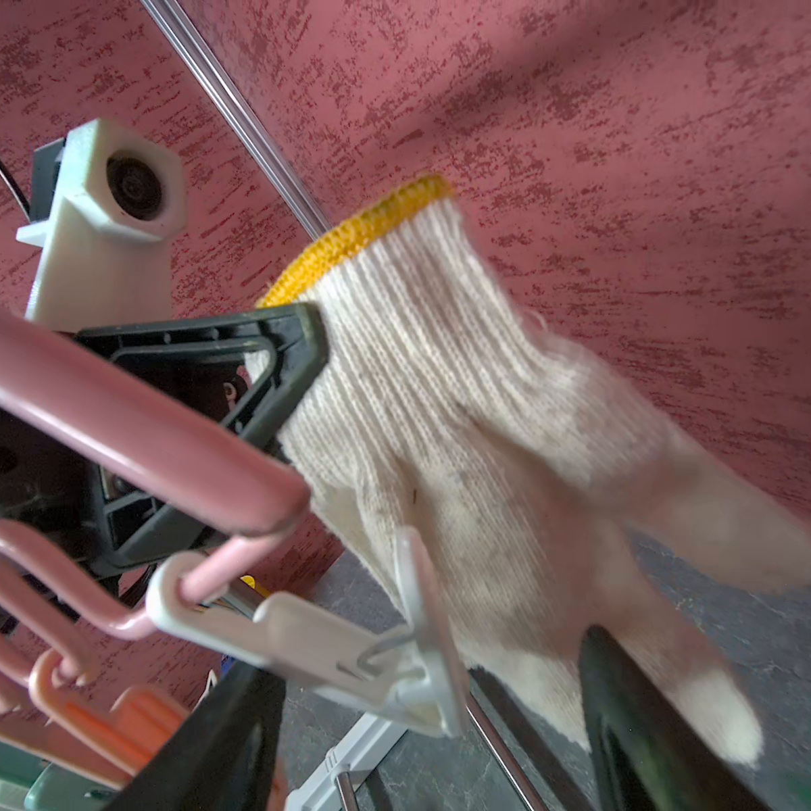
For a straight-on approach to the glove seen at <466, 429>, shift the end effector 0.8 cm to the right and 3.2 cm up.
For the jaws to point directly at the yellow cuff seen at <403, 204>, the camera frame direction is up.
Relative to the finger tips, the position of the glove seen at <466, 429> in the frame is higher.
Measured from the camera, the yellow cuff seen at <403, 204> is 10.4 cm away.
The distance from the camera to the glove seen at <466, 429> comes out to 11.0 cm.
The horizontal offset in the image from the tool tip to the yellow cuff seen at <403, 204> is 0.7 cm to the left.
